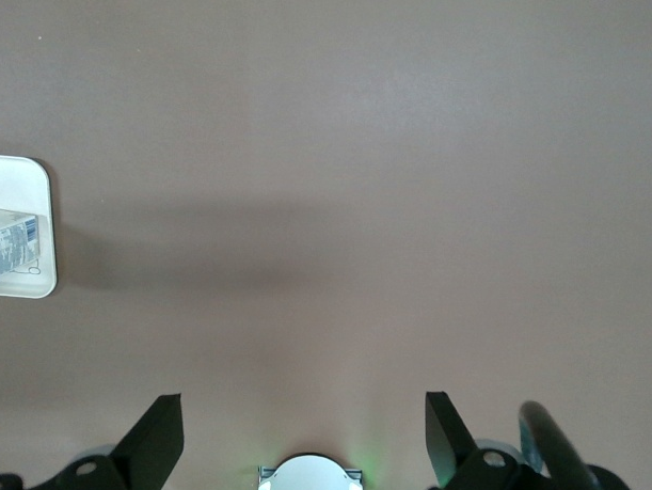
Say the depth of the spot at pixel (96, 422). (Unit: centimeters)
72 centimeters.
How far are the spot at pixel (137, 369) and the spot at pixel (415, 251) from each other? (Unit: centimeters)
51 centimeters.
I want to know how far the spot at pixel (219, 135) is from the camera. (Unit: centimeters)
60 centimeters.
dist the spot at pixel (556, 315) to the spot at pixel (217, 433)? (Unit: centimeters)
61 centimeters.
i need the depth for the spot at pixel (556, 315)
(Unit: centimeters)
66 centimeters.
Need depth of the spot at pixel (383, 282) from the camera. (Unit: centimeters)
65 centimeters.
How far does the camera sit from the spot at pixel (137, 369)? (Unit: centimeters)
70 centimeters.
